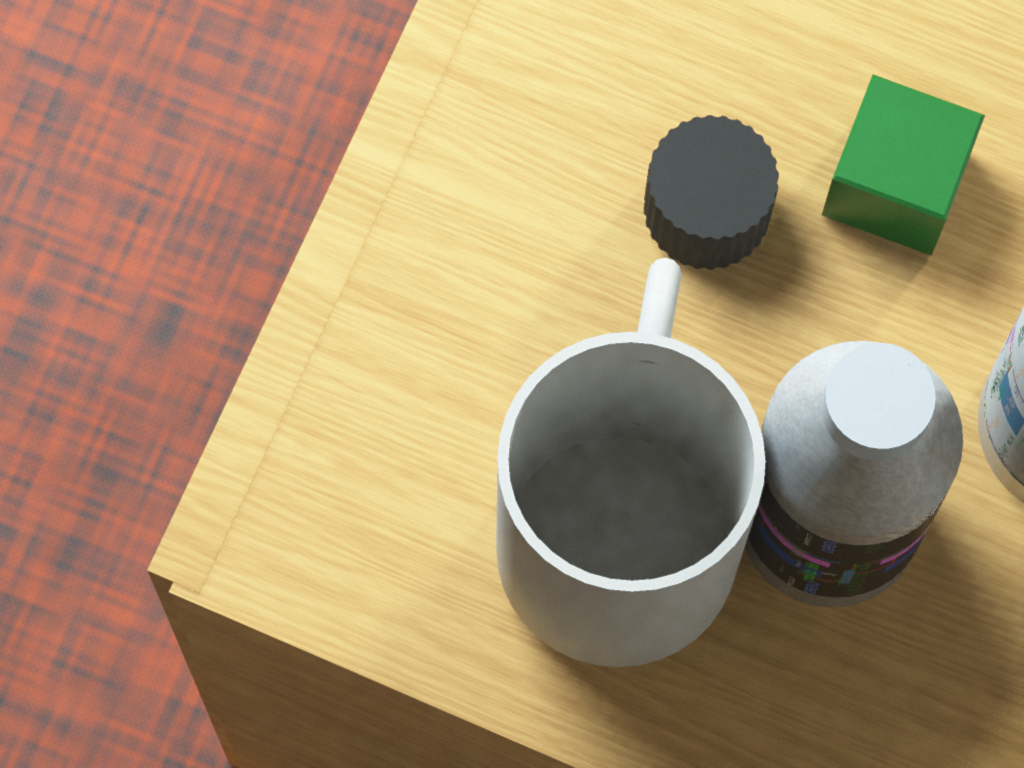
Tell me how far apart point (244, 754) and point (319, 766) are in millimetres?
65

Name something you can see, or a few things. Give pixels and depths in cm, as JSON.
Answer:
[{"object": "cube", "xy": [902, 164], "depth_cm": 107.1}, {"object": "bottle", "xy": [852, 472], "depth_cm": 95.8}]

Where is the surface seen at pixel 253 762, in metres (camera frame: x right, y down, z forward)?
(-0.102, 0.149, 1.356)

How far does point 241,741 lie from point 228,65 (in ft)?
1.10

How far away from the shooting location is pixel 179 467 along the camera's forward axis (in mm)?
1455

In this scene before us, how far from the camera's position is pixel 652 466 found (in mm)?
1078

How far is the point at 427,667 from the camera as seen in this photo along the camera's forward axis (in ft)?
3.49

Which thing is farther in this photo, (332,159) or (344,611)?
(332,159)

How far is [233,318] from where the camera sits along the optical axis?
147.3 centimetres

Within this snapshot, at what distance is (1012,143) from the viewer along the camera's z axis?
1113 millimetres

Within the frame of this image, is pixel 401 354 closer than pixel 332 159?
Yes

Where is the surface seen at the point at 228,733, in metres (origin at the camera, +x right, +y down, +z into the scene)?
(-0.108, 0.133, 1.309)

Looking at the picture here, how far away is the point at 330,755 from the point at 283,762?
2.89 inches

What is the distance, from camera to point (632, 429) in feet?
3.51

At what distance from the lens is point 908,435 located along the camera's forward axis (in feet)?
3.08

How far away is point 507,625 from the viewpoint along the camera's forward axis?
1068mm

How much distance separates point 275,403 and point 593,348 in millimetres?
146
